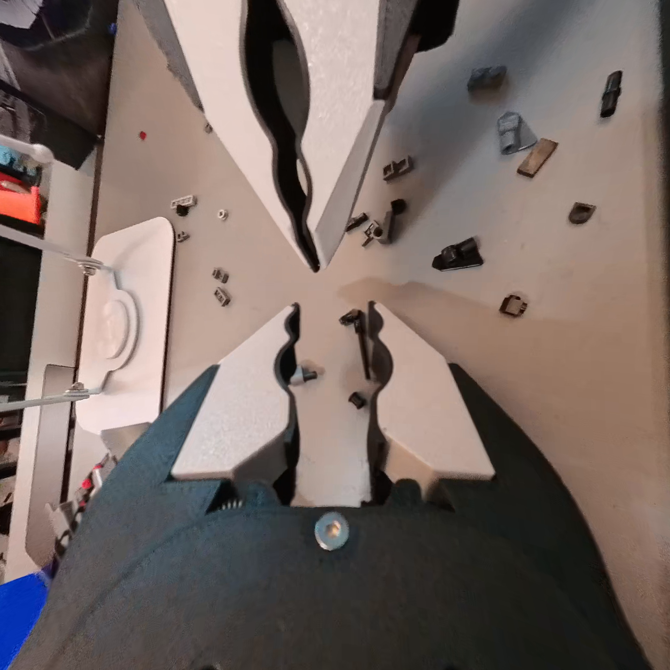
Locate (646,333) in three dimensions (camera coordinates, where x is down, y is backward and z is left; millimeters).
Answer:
(-1, -110, -122)

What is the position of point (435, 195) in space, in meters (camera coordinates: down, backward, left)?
(-0.077, -0.155, -0.055)

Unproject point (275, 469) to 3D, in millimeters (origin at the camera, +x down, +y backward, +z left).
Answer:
(34, -72, 15)

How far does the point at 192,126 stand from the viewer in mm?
272

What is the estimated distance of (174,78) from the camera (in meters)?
0.295

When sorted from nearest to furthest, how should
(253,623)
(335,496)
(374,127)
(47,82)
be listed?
(253,623) < (374,127) < (335,496) < (47,82)

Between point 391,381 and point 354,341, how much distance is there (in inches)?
3.42

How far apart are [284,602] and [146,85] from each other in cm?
47.9

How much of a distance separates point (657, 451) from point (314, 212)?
0.157m

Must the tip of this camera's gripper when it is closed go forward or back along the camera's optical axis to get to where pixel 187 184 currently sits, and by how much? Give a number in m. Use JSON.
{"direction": "forward", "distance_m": 0.117}

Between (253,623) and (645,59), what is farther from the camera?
(645,59)

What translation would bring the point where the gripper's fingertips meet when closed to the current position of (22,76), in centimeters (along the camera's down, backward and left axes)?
(-26.5, -15.4, 34.1)

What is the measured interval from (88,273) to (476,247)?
371 mm

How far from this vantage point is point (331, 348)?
179 millimetres

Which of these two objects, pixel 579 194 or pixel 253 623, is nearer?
pixel 253 623

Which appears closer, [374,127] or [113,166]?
[374,127]

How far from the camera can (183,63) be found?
0.084 meters

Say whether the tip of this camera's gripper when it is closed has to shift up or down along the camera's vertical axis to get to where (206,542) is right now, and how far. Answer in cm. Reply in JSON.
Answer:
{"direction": "down", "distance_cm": 5.1}

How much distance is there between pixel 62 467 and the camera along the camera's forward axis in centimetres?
34.7

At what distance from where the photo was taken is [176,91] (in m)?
0.291

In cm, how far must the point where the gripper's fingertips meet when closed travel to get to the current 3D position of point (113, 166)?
38.8

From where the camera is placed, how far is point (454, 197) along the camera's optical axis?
0.150 metres

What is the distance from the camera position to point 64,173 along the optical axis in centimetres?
42.2

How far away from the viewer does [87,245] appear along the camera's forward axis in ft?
1.206

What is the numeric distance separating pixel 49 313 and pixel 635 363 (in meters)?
0.615

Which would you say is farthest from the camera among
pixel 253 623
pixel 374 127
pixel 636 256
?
pixel 636 256

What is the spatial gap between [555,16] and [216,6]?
16.3 cm
